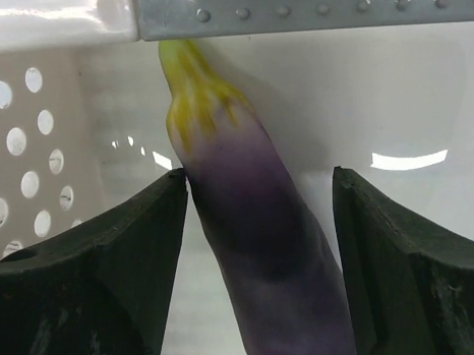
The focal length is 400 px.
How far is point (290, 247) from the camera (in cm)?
12.8
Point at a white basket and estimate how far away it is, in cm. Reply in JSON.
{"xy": [469, 120], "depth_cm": 16.0}
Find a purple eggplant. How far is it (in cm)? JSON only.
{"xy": [284, 281], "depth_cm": 12.8}
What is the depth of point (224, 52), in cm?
14.7
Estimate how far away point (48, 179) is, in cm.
13.1
